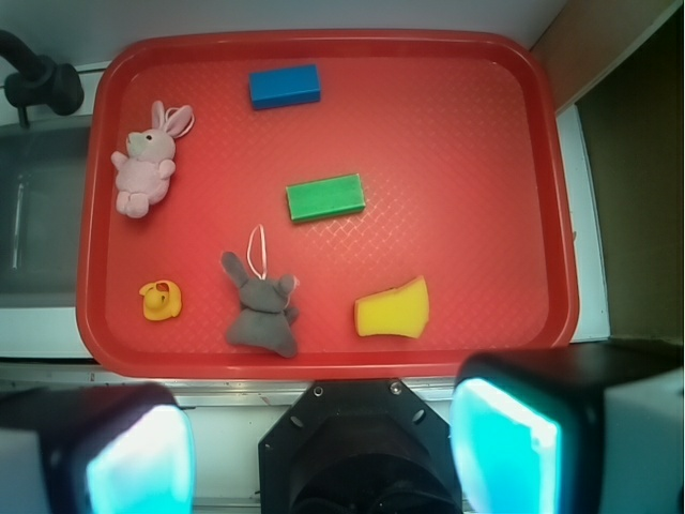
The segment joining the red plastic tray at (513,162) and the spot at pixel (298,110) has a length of 19.1 cm.
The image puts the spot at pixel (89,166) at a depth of 28.6 cm.
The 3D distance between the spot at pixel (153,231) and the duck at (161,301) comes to 6.0 cm.
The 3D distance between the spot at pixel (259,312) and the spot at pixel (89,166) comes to 19.4 cm.
